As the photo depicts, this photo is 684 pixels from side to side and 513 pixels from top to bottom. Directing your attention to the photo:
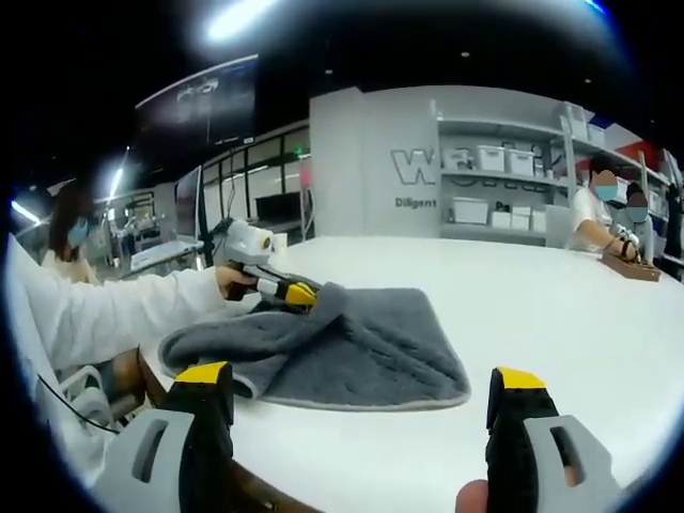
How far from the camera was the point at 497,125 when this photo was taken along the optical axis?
5.387 ft

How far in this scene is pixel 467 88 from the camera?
1.970 meters

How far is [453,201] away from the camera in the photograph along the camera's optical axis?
218.3 centimetres

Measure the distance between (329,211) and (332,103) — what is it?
1586mm

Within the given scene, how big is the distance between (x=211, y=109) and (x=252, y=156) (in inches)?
163.35

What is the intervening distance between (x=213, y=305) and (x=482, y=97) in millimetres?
3354

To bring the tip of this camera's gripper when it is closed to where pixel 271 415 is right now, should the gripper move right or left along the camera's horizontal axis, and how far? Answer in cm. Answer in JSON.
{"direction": "left", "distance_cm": 10.0}

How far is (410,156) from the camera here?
2.561 m

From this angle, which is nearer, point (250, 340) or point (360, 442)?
point (360, 442)

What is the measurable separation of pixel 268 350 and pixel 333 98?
10.886 ft

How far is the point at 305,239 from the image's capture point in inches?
121.13

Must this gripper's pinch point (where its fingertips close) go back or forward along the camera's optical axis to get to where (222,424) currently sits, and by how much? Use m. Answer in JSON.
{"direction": "back", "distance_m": 0.062}

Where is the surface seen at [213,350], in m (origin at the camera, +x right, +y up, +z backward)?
(-0.190, -0.112, -0.247)

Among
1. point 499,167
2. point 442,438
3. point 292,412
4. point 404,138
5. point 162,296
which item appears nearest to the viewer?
point 442,438

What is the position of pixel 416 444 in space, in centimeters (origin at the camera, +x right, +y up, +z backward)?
(5.7, -16.4, -15.6)

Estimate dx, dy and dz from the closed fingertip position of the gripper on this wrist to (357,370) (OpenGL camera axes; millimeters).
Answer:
(-7, -74, -135)

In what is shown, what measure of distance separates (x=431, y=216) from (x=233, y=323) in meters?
2.755

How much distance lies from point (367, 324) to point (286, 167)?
157.37 inches

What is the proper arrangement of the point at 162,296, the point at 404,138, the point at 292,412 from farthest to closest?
the point at 404,138 > the point at 162,296 > the point at 292,412

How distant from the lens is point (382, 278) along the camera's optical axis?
595mm

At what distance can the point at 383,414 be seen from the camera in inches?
7.78

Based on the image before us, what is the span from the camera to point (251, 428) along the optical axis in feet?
0.567

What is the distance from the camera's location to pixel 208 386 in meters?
0.075

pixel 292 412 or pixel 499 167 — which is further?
pixel 499 167

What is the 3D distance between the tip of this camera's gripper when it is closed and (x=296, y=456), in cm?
13.5

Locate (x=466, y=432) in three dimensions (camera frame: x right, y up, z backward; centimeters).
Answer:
(10.9, -16.1, -15.6)

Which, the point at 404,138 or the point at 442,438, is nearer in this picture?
the point at 442,438
